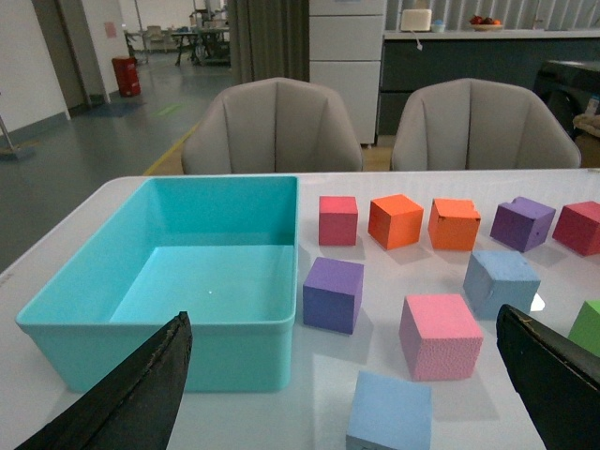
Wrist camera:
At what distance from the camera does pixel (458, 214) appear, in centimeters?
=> 55.5 cm
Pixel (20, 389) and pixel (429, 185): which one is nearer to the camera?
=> pixel (20, 389)
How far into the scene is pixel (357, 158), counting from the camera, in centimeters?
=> 95.0 cm
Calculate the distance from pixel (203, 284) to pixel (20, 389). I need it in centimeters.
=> 22.5 cm
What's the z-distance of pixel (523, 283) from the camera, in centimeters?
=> 41.7 cm
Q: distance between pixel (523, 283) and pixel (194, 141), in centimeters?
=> 84.0 cm
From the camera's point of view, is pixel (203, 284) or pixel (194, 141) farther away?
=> pixel (194, 141)
